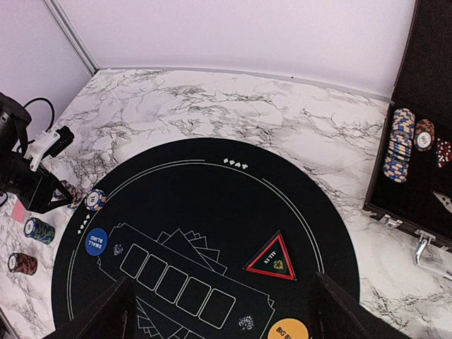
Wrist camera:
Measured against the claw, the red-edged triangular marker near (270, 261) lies right.
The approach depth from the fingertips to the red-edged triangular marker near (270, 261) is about 145 mm.
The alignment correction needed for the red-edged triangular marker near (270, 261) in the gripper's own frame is 64 mm to the right and 145 mm down.
